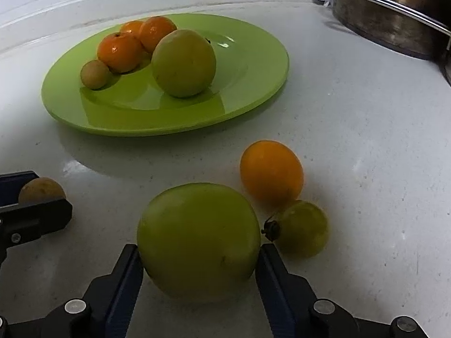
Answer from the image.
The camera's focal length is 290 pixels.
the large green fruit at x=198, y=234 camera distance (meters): 0.097
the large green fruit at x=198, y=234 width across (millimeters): 46
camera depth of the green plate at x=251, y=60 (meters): 0.244
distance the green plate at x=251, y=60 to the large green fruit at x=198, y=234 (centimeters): 19.5
